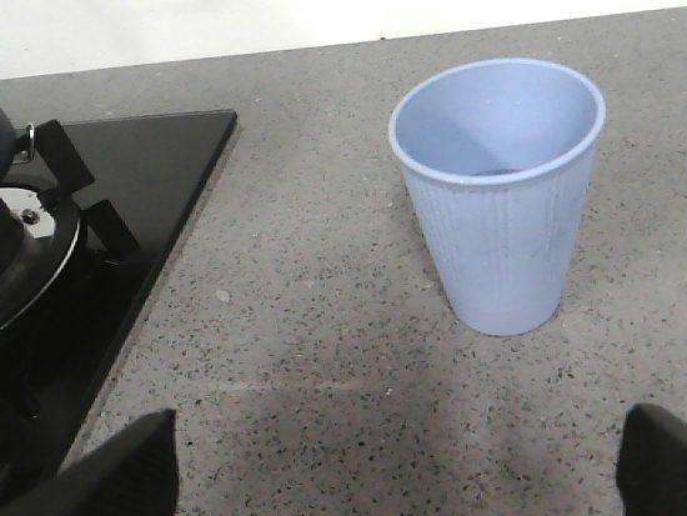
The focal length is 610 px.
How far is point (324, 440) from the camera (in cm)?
27.6
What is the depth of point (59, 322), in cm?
34.7
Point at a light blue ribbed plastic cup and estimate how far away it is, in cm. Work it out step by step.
Location: (492, 138)
Opposite edges: (452, 307), (512, 59)
Size in the image = √((512 − 452)² + (307 − 59)²) = 255 px
Physical size ≈ 11.4 cm
Depth = focal length × physical size ÷ size in the image = 610 × 11.4 ÷ 255 = 27.3 cm
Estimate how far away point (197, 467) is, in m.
0.277
